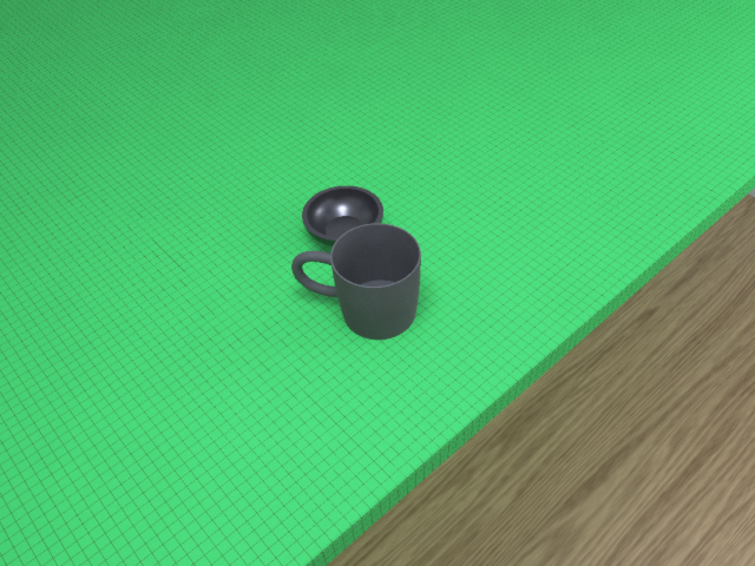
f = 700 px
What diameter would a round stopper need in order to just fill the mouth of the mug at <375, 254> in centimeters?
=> 7.4cm.
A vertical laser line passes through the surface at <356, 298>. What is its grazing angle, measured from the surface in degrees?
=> 2°.
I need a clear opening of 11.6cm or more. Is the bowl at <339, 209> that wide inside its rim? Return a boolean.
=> False
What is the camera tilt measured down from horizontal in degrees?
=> 48°.
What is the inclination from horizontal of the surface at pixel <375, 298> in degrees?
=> 89°.
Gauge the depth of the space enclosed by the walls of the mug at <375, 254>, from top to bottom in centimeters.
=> 6.9cm.
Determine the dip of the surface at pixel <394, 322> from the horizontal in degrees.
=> 85°.
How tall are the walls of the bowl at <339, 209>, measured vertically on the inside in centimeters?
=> 2.3cm.
